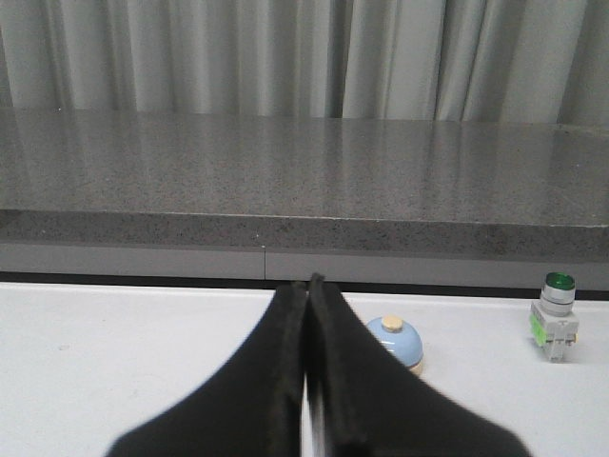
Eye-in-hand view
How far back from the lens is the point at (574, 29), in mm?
1012 millimetres
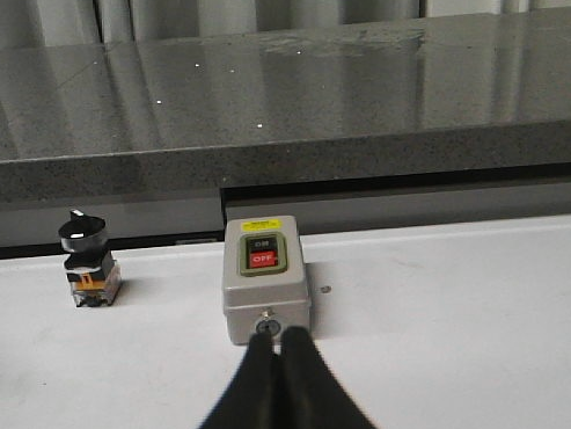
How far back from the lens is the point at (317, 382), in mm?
89 millimetres
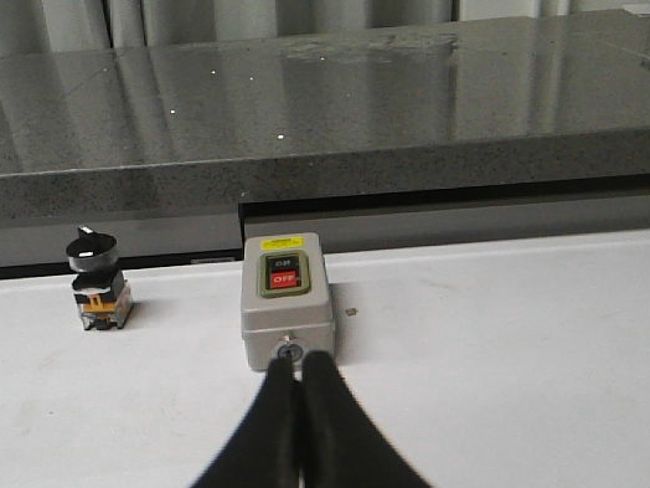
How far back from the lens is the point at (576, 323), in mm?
430 millimetres
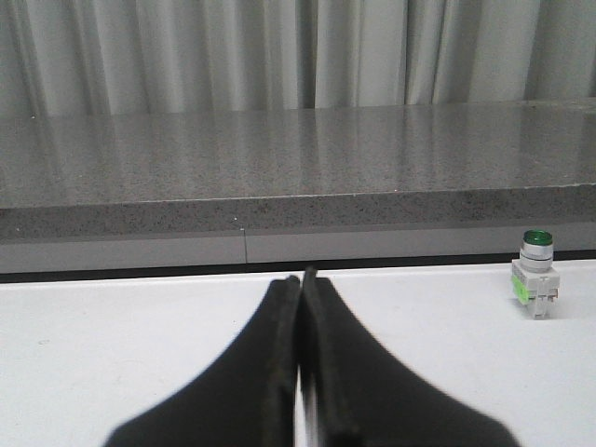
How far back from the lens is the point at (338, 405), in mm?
65 millimetres
